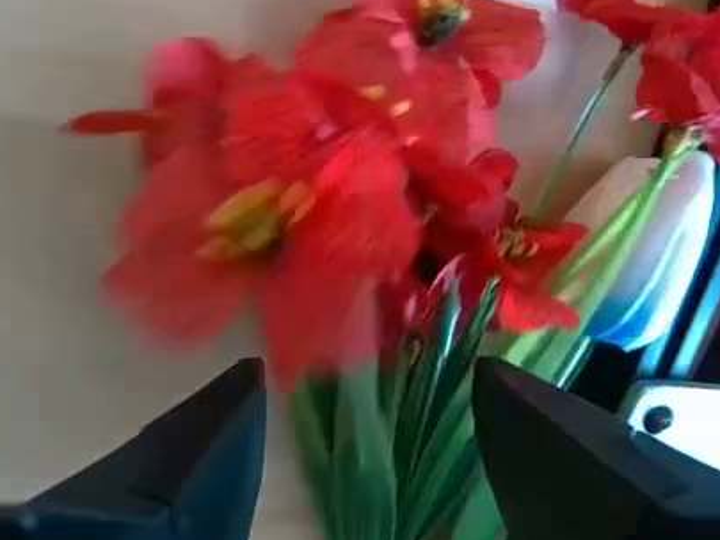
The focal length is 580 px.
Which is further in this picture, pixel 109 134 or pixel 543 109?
pixel 543 109

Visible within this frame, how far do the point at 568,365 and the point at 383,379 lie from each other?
0.159 feet

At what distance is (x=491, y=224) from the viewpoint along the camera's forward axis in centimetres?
10.8

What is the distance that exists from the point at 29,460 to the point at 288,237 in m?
0.081

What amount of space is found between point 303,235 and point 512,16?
0.196 feet

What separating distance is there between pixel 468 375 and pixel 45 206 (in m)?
0.091

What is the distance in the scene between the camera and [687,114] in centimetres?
12.7

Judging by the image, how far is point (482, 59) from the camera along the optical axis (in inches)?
4.32

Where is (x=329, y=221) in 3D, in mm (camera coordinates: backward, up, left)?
(-93, 8, 5)

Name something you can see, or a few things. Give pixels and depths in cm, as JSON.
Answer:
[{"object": "red sprig", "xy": [324, 198], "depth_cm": 9.2}]

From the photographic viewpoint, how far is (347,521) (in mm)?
131

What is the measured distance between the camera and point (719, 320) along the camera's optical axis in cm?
16.6

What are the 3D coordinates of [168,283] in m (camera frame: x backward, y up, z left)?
(-0.098, -0.002, 0.033)

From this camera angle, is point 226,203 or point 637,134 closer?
point 226,203

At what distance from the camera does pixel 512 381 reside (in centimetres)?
9.2

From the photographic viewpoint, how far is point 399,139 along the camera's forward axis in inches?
3.83

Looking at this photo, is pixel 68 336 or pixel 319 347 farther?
pixel 68 336

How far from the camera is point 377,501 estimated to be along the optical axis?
0.127 metres
